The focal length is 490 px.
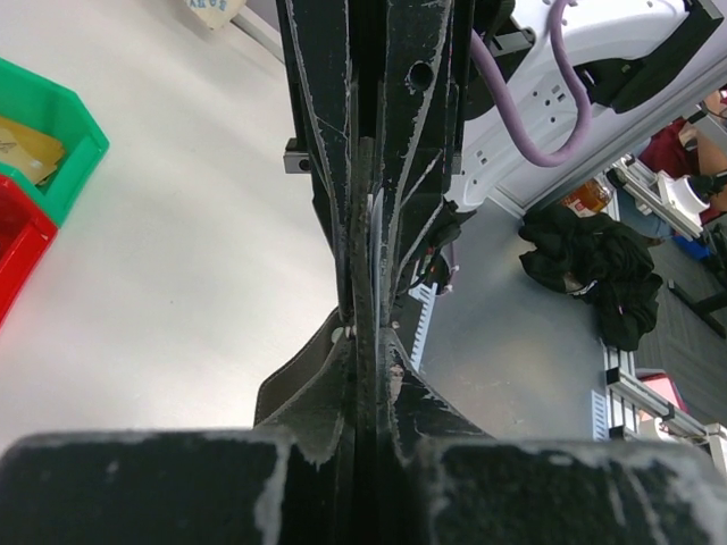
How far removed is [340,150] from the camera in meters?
0.16

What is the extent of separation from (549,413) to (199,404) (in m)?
0.52

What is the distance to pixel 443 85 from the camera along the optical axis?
0.542 ft

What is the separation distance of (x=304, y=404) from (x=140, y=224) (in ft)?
1.68

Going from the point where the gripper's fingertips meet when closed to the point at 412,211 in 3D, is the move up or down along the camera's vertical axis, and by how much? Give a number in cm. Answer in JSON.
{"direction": "up", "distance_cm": 4.3}

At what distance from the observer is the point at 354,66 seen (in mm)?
161

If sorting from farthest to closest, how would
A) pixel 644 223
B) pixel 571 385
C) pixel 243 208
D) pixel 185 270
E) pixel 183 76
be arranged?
pixel 644 223
pixel 571 385
pixel 183 76
pixel 243 208
pixel 185 270

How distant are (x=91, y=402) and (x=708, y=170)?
1.58 metres

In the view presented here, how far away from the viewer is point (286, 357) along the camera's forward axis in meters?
0.56

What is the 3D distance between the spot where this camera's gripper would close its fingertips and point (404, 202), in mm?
63

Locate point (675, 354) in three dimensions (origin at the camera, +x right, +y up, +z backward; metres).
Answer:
(1.881, -0.497, -2.897)

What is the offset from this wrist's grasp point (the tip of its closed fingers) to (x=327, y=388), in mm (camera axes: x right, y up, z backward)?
(-8, -3, 55)

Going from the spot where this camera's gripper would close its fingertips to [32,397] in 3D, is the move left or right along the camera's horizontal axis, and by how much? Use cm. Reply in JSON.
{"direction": "left", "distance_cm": 27.8}

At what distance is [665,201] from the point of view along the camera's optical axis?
4.512 ft

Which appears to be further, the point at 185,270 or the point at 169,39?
the point at 169,39

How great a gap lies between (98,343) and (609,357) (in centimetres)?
82.9

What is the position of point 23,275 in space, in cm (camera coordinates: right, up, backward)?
(-29.2, -0.2, -42.5)

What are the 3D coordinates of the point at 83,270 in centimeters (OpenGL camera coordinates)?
(-27.3, 0.2, -48.2)

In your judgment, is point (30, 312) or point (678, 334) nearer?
point (30, 312)

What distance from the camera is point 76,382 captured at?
0.43 metres

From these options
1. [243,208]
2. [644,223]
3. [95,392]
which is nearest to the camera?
[95,392]

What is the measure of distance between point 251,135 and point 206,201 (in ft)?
0.47

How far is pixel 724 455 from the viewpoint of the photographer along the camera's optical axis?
2.862ft

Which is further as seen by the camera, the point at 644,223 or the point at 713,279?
the point at 713,279

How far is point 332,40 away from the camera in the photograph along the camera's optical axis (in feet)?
0.51

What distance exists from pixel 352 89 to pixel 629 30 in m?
0.32

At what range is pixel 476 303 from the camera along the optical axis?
2.521ft
